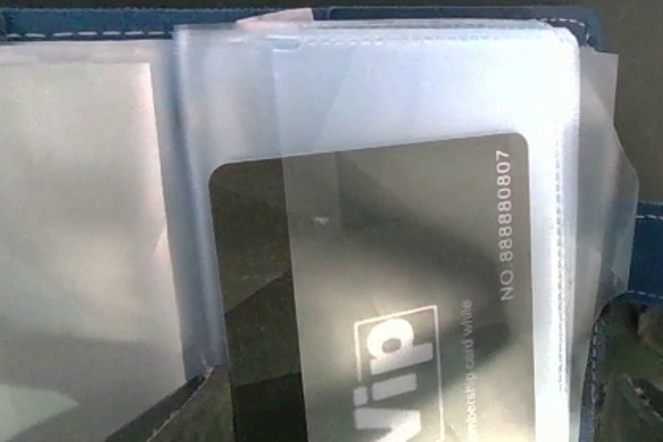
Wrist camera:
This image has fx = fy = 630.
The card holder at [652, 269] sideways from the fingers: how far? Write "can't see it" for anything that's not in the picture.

Right 4.8cm.

